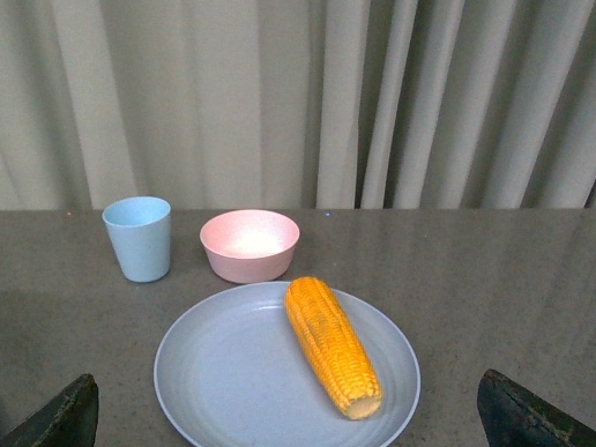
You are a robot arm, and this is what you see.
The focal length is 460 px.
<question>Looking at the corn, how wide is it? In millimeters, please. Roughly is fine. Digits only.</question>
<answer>49</answer>
